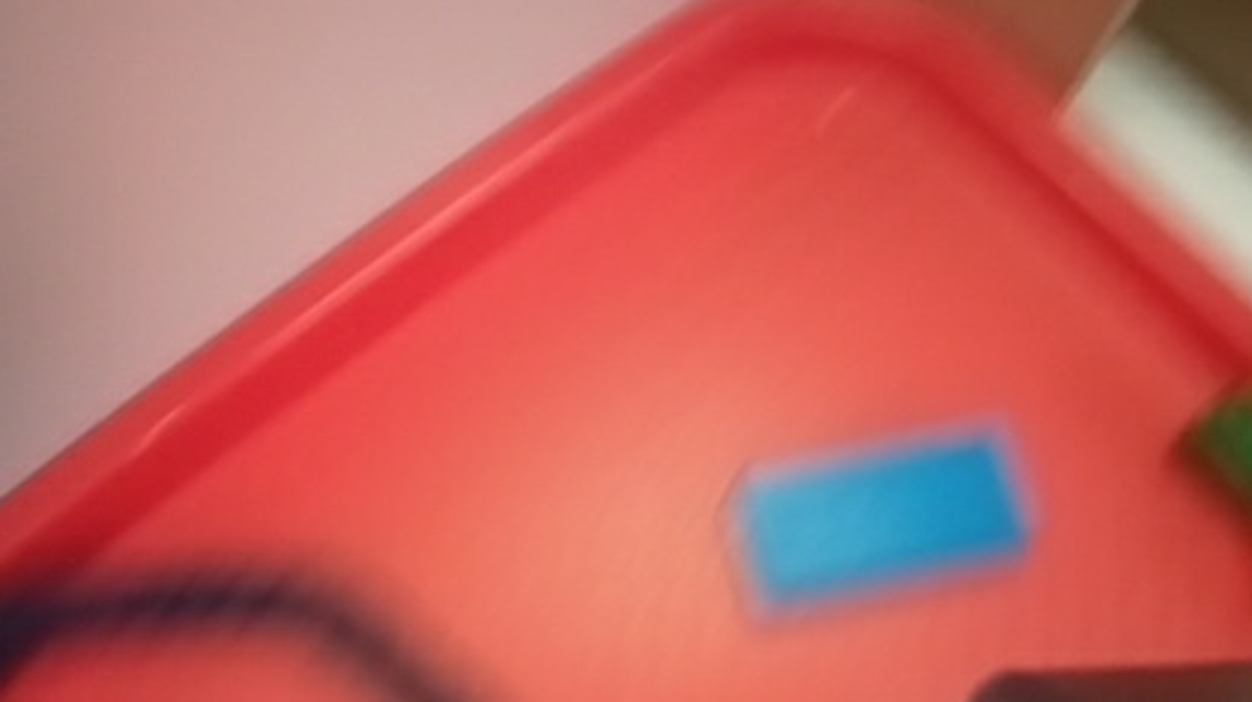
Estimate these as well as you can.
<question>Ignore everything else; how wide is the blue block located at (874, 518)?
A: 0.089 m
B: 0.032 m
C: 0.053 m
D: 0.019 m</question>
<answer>B: 0.032 m</answer>
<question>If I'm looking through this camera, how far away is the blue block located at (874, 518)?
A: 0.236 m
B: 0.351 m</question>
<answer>A: 0.236 m</answer>
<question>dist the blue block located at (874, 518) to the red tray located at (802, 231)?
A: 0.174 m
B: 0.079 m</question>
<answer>B: 0.079 m</answer>
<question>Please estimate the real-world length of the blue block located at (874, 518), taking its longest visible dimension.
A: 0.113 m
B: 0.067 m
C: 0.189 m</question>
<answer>B: 0.067 m</answer>
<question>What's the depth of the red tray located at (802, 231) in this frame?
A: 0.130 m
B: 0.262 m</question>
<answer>B: 0.262 m</answer>
